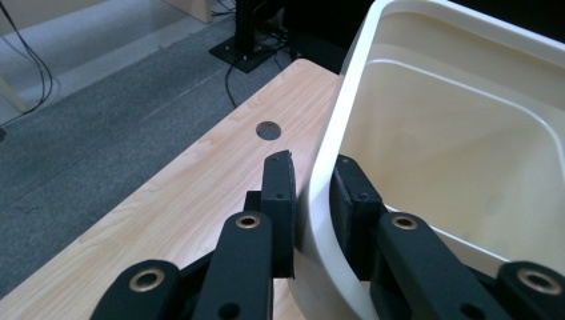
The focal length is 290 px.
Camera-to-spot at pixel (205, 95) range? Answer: 60.4 inches
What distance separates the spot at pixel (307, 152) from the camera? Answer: 21.4 inches
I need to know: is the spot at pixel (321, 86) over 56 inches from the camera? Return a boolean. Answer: false
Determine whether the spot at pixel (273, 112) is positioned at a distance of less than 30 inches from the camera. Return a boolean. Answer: true
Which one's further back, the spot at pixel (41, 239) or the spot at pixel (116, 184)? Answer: the spot at pixel (116, 184)
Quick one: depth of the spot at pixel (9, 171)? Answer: 45.5 inches
